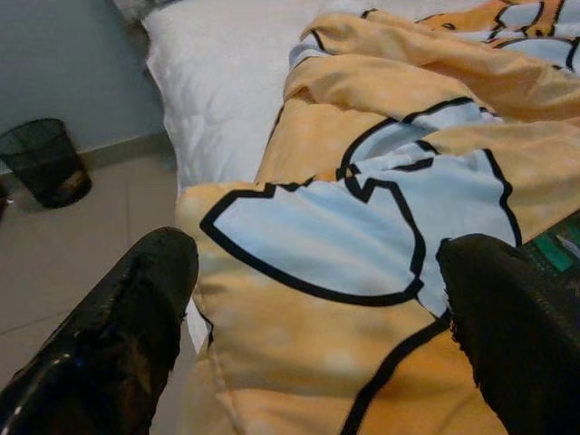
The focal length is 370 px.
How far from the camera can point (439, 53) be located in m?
0.338

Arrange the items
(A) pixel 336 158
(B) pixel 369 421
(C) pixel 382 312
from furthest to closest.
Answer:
1. (A) pixel 336 158
2. (C) pixel 382 312
3. (B) pixel 369 421

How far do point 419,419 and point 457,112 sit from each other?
21.2 centimetres

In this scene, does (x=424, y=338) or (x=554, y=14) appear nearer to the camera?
(x=424, y=338)

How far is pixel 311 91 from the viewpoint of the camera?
354 mm

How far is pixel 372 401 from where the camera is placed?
154 mm

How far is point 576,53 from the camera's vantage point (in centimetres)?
39.6

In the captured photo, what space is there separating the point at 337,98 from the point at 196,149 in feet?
0.821

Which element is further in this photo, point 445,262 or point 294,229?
point 294,229

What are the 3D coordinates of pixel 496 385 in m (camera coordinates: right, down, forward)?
(0.043, 0.035, 0.076)

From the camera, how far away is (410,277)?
0.189 meters

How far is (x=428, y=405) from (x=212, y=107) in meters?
0.482

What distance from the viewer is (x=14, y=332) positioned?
0.973 m

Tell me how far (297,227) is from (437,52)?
248mm

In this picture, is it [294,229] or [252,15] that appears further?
[252,15]

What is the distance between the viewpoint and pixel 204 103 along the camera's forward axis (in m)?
0.562

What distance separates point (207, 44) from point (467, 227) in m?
0.687

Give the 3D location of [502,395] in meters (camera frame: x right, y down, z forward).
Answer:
(0.043, 0.037, 0.074)

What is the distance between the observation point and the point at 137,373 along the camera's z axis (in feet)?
0.214

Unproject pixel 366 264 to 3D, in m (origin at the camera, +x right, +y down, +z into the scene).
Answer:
(0.041, 0.026, 0.190)

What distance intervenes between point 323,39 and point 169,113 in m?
0.387

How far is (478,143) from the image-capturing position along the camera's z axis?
9.42 inches

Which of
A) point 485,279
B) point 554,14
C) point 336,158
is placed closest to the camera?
point 485,279
